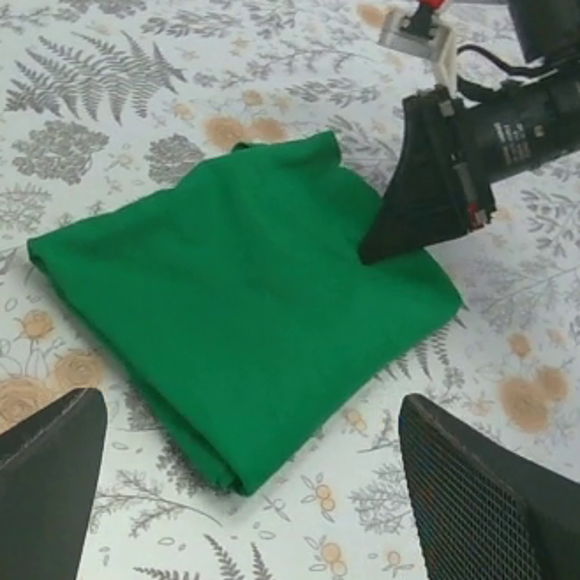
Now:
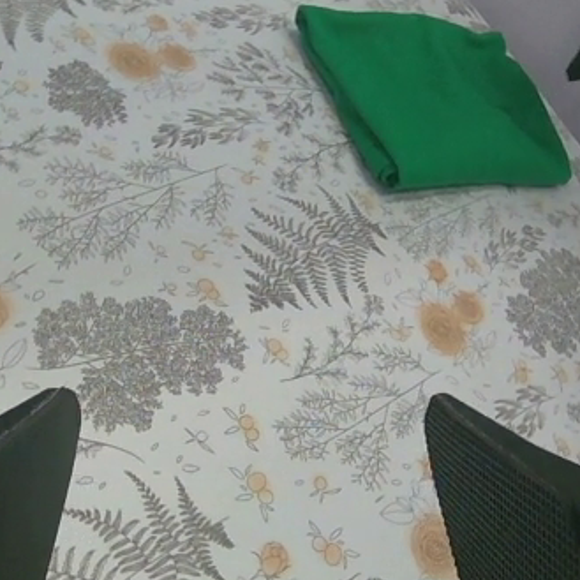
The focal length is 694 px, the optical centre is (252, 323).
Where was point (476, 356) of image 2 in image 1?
[559, 434]
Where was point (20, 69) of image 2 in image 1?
[124, 143]
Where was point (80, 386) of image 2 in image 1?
[164, 449]
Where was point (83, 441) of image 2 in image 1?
[166, 502]
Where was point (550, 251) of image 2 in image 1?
out of view
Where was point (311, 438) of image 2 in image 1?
[386, 511]
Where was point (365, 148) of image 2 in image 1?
hidden
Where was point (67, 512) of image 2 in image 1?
[148, 571]
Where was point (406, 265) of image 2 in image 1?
[488, 338]
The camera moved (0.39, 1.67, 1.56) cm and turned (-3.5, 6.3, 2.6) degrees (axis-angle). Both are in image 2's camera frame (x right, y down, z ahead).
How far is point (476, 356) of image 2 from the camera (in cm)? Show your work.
In image 1: (559, 434)
Lens distortion: small
Corrected for the turn = (559, 434) rotated by (3.5, -6.3, -2.6) degrees = (473, 376)
Shift in y = 376 − 356 = 20 px
Pixels from centre = 376 − 323 = 53 px
Depth = (focal length × move down − pixels from centre × move ahead) / shift = (694 × 1.67 − 53 × 1.56) / 20 = (1158.98 − 82.68) / 20 = 1076.3 / 20 = 53.8 cm
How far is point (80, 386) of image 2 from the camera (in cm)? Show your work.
In image 1: (164, 449)
Lens distortion: small
Corrected for the turn = (164, 449) rotated by (3.5, -6.3, -2.6) degrees = (91, 413)
Shift in y = 413 − 386 = 27 px
Pixels from centre = 413 − 323 = 90 px
Depth = (focal length × move down − pixels from centre × move ahead) / shift = (694 × 1.67 − 90 × 1.56) / 27 = (1158.98 − 140.4) / 27 = 1018.58 / 27 = 37.7 cm
